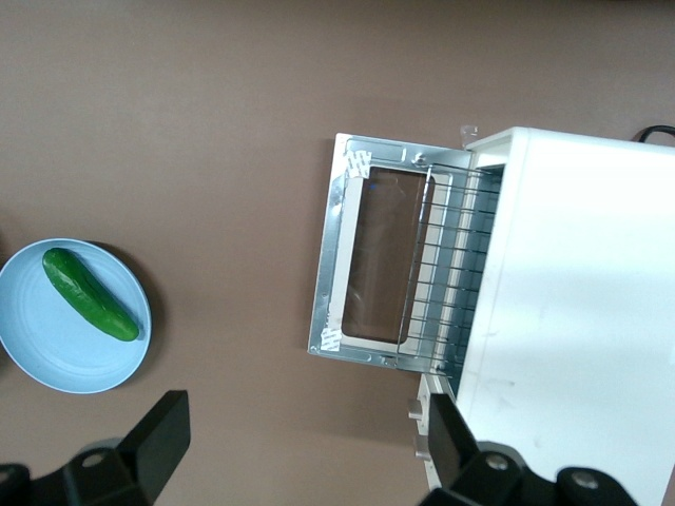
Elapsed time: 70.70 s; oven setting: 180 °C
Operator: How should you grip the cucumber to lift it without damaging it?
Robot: Gently, around its middle
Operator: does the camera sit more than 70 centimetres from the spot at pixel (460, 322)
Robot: no
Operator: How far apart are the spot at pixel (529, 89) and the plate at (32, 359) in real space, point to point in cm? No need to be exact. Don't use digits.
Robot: seventy-eight centimetres
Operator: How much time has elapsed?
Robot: 70.70 s
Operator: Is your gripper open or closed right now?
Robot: Open
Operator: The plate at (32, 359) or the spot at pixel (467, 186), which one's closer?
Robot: the spot at pixel (467, 186)
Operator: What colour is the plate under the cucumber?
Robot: Light blue
